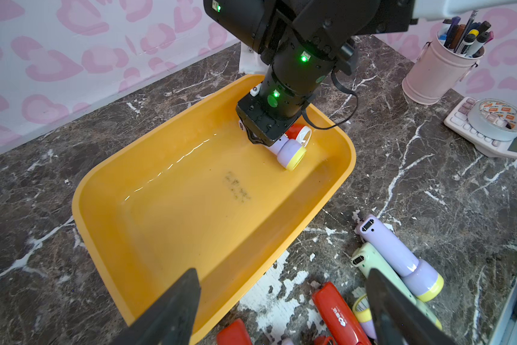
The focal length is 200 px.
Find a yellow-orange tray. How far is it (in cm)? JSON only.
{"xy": [187, 202], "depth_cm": 32.8}
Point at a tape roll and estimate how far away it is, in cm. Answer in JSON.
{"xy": [497, 125], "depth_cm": 39.8}
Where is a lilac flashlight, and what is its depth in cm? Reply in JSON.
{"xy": [288, 151], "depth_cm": 33.4}
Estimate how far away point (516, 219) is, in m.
0.364
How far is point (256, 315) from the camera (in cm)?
27.4
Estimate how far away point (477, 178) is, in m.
0.396
